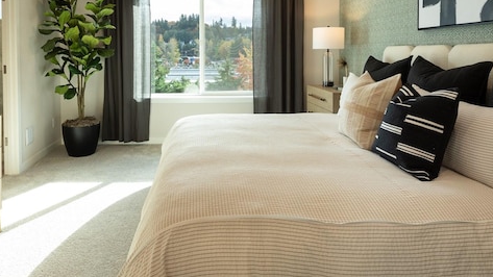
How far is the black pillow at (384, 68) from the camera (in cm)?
325.4
